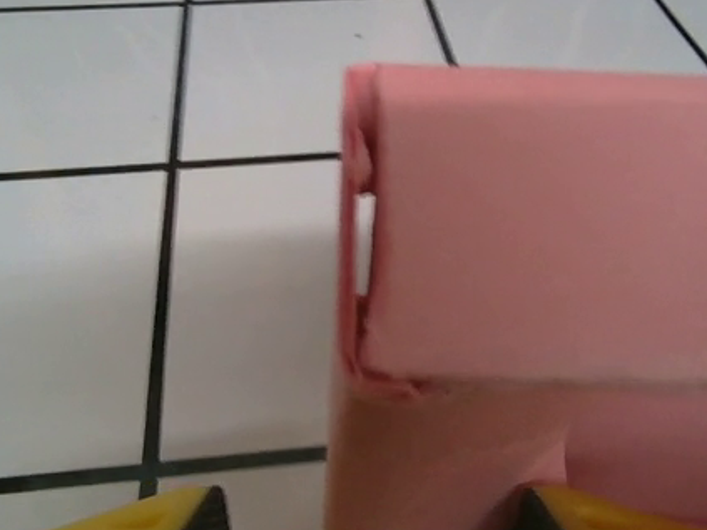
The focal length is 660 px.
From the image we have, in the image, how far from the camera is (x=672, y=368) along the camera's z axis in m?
0.068

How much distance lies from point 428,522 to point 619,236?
45mm

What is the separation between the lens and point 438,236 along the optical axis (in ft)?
0.226

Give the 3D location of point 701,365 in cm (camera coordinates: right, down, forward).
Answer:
(3.7, 1.1, 6.9)

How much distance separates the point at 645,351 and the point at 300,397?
0.101 metres

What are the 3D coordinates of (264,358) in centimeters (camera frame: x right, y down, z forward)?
(-2.2, 2.3, 16.4)

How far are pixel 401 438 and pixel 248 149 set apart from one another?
15.5cm

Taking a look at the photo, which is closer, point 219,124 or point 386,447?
point 386,447

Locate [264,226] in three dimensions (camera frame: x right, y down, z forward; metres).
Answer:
(-0.026, -0.011, 0.192)

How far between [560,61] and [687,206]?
200 millimetres

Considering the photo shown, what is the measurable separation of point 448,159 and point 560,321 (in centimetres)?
2.0

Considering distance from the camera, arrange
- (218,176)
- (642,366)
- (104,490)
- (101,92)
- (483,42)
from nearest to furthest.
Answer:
(642,366), (104,490), (218,176), (101,92), (483,42)

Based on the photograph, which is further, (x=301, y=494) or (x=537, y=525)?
(x=301, y=494)

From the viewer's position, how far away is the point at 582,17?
271 millimetres

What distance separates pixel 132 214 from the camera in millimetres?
194

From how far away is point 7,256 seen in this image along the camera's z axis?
18.3cm

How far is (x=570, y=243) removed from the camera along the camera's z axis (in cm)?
6.8

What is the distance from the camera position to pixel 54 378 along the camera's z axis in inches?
6.25

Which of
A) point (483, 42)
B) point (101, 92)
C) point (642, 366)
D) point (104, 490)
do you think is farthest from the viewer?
point (483, 42)

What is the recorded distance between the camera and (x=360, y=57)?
248 mm

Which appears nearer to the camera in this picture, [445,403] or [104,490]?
[445,403]

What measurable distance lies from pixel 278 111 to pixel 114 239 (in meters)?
0.073

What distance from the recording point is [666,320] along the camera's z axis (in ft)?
0.224
